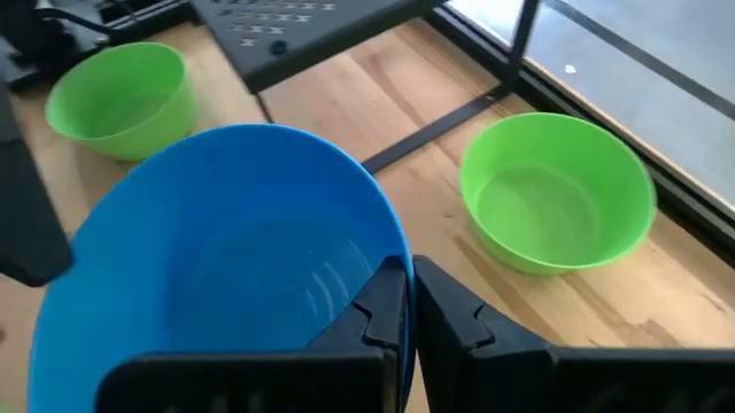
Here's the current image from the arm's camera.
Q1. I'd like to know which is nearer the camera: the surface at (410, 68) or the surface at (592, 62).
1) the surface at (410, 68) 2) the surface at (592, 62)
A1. 1

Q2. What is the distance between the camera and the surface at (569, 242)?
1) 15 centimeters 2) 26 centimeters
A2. 2

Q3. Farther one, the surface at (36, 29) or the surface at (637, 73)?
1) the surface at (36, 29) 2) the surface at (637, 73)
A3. 2

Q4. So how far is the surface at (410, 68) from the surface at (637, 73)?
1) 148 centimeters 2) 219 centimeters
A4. 1

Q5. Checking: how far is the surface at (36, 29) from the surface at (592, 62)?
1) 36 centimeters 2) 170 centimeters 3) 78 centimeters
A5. 2

